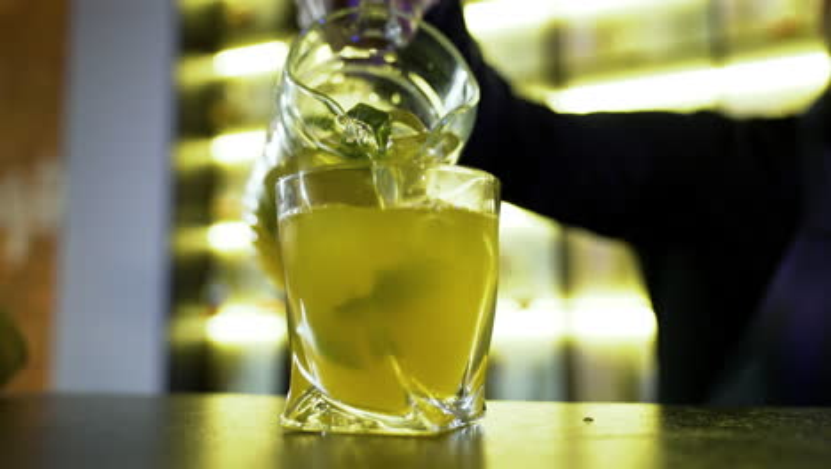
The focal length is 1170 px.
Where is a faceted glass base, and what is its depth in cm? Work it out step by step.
Pixel: (379, 423)
Edge pixels: (281, 416), (482, 414)
Apparent size = √((482 - 281)² + (416 - 414)²) = 201 px
Physical size ≈ 7.8 cm
Distance from the camera = focal length × physical size / apparent size = 1170 × 7.8 / 201 = 45.4 cm
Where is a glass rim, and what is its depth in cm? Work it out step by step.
Pixel: (391, 164)
Edge pixels: (277, 178), (498, 178)
Apparent size = 498 - 277 = 221 px
Physical size ≈ 8.6 cm
Distance from the camera = focal length × physical size / apparent size = 1170 × 8.6 / 221 = 45.5 cm
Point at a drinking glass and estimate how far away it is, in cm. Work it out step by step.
Pixel: (387, 294)
Edge pixels: (380, 432), (395, 166)
Apparent size = √((395 - 380)² + (432 - 166)²) = 266 px
Physical size ≈ 10.4 cm
Distance from the camera = focal length × physical size / apparent size = 1170 × 10.4 / 266 = 45.7 cm
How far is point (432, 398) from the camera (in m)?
0.45
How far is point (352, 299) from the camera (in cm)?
44.9
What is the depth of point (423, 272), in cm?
45.1
